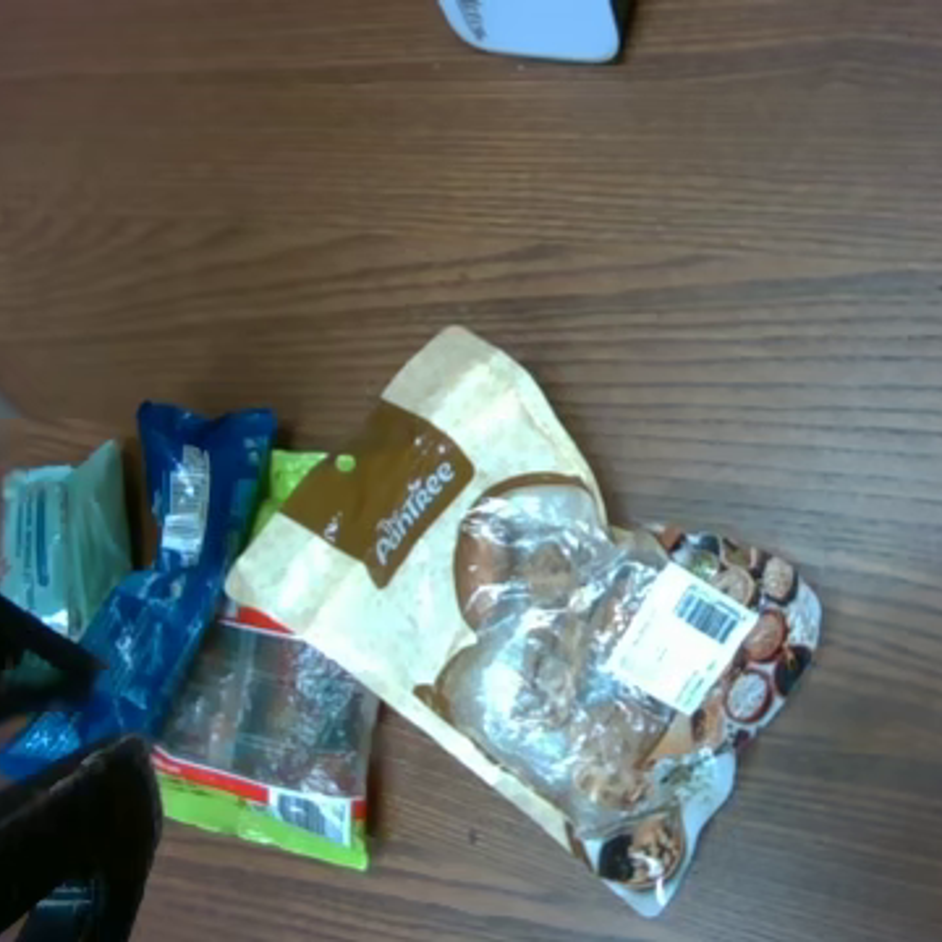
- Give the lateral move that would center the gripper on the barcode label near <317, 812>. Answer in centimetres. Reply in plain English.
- The lateral move that lines the hand up with the barcode label near <317, 812> is 11 centimetres left.
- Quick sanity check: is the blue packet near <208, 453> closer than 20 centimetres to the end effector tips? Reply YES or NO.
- NO
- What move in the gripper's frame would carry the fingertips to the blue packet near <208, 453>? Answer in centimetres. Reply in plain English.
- Using the gripper's own axes, the move from the fingertips to the blue packet near <208, 453> is 18 centimetres left, 9 centimetres down and 31 centimetres forward.
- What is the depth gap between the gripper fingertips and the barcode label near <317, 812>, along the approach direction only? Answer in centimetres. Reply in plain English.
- Projected onto the approach axis, the distance from the fingertips to the barcode label near <317, 812> comes to 20 centimetres.
